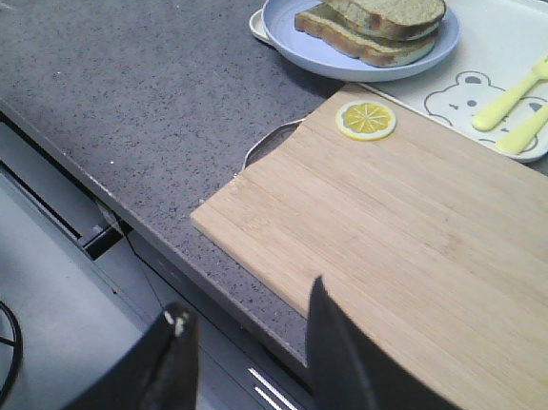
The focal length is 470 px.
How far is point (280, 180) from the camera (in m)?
0.43
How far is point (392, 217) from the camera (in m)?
0.40
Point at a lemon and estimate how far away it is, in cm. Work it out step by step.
Pixel: (367, 121)
Edge pixels: (335, 120), (395, 120)
Apparent size = 395 - 335 = 60 px
Physical size ≈ 5.8 cm
Depth = focal length × physical size / apparent size = 470 × 5.8 / 60 = 45.4 cm
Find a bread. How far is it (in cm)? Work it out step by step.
Pixel: (320, 21)
Edge pixels: (294, 21), (427, 53)
Apparent size = √((427 - 294)² + (53 - 21)²) = 137 px
Physical size ≈ 15.7 cm
Depth = focal length × physical size / apparent size = 470 × 15.7 / 137 = 53.9 cm
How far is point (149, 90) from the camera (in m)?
0.55
